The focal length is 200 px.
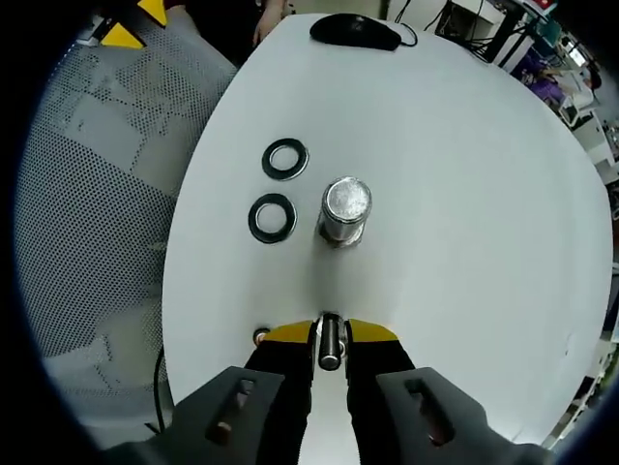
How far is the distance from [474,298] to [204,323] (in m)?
0.219

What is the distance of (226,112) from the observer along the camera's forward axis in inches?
6.25

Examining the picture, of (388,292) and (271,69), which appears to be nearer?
(388,292)

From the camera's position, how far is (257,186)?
0.145 m

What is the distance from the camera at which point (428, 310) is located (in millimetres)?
127

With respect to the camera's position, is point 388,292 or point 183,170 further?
point 183,170

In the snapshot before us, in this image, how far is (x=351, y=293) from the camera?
13.2cm

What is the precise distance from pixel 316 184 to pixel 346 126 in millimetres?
57

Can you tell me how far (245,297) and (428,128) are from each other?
0.673ft

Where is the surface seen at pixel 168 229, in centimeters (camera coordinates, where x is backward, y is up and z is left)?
(-17.1, 0.3, 16.1)

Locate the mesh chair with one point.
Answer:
[106, 194]

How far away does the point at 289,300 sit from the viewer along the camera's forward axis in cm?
13.3

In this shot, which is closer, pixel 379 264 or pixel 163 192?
pixel 379 264

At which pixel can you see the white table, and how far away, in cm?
(464, 194), 13.7 cm

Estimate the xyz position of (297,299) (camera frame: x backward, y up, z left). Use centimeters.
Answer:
(-13.3, -4.6, 1.6)

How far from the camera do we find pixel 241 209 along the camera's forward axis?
143 mm

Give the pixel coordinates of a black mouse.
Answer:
(354, 32)

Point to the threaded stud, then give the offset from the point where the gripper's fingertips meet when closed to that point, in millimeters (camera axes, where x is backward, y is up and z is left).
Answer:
(343, 211), offset (56, 63, 3)

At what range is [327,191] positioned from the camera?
0.239 feet

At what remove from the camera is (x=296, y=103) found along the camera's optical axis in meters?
0.155

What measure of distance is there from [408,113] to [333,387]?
235 millimetres
